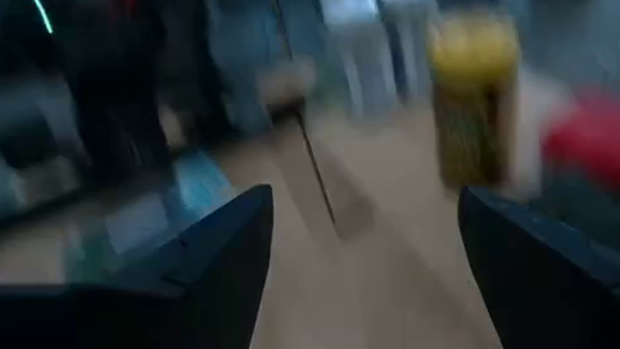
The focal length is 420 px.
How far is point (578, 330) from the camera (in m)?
0.063
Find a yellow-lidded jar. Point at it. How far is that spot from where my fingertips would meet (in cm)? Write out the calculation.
Where the fingertips would meet: at (368, 203), depth: about 10.9 cm
Yellow-lidded jar: at (473, 37), depth: about 23.1 cm
Ahead = object depth - fingertip depth = 23.1 - 10.9 = 12.2 cm
Right of the fingertips: about 7.0 cm
Down from the fingertips: about -7.1 cm
Straight-line distance = sqrt(ahead^2 + right^2 + down^2) = sqrt(12.2^2 + 7.0^2 + (-7.1)^2) = 15.8 cm
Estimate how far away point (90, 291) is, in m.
0.038
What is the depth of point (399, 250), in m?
0.435
